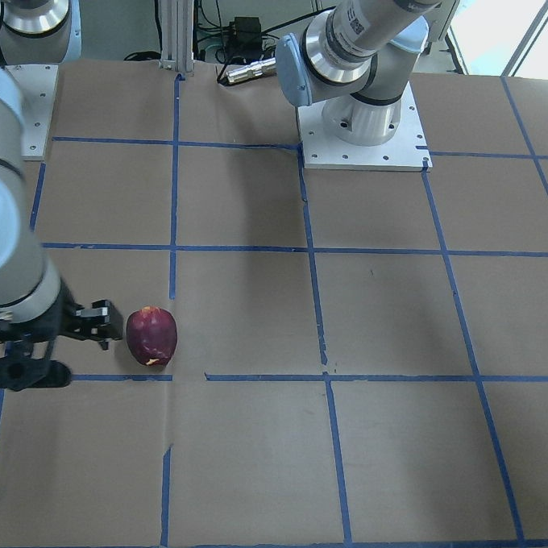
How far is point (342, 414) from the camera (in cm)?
83.4
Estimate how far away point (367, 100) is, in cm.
102.3
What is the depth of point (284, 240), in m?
0.988
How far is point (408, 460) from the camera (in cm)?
80.7
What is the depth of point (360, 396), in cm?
85.6
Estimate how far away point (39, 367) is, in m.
0.506
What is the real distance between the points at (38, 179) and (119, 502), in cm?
59.8
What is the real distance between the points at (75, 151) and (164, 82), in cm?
25.1
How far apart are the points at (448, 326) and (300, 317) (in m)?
0.242
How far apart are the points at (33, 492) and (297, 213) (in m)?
0.634
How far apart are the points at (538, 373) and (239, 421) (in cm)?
48.2
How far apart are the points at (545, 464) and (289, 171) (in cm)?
64.1
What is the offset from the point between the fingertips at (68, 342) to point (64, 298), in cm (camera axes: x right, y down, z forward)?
3.3, -5.4, -13.9
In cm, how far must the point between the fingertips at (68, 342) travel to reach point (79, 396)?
17.4
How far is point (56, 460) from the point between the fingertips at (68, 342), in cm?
20.5
